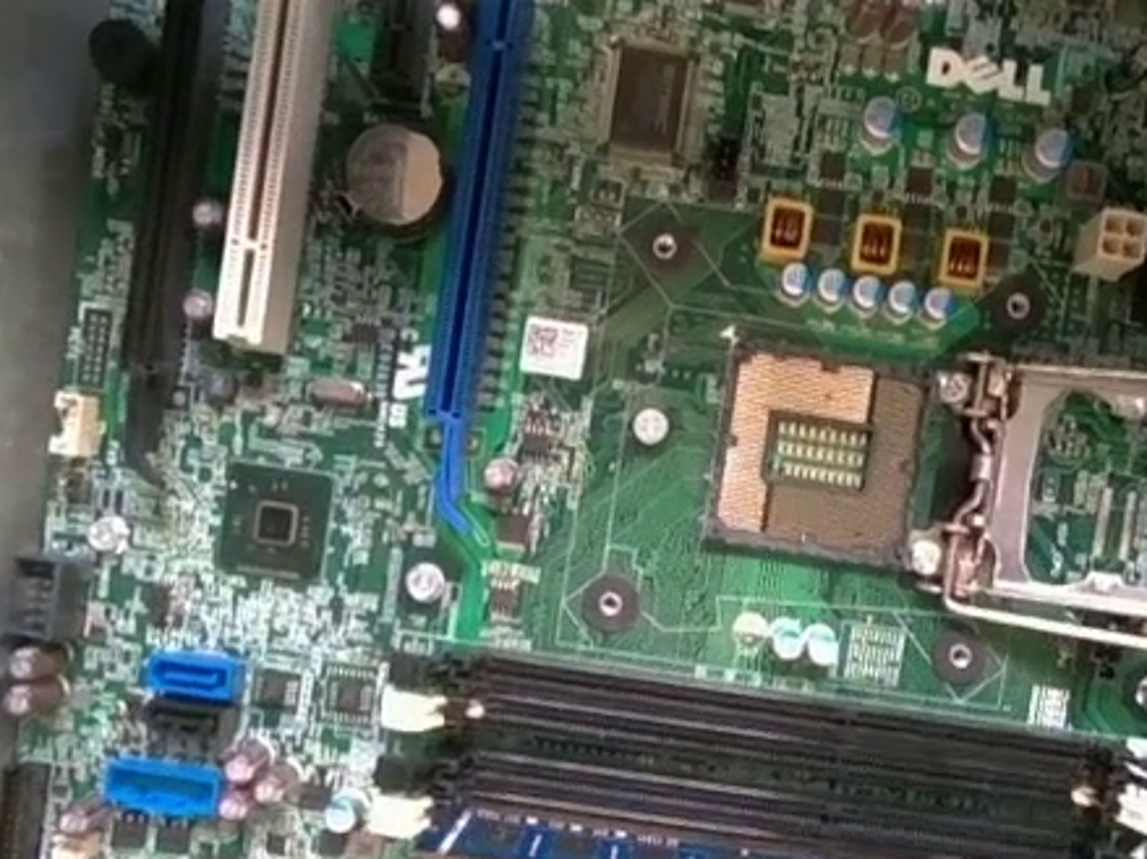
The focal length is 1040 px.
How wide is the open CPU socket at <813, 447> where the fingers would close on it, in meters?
0.040 m or so.
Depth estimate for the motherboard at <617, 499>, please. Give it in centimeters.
About 21.6 cm.
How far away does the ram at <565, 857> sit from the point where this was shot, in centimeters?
About 19.7 cm from the camera.
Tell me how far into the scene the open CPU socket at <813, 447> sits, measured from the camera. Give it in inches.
The open CPU socket at <813, 447> sits about 8.5 in away.
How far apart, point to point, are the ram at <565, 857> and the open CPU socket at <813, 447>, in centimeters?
The distance is about 9.6 cm.
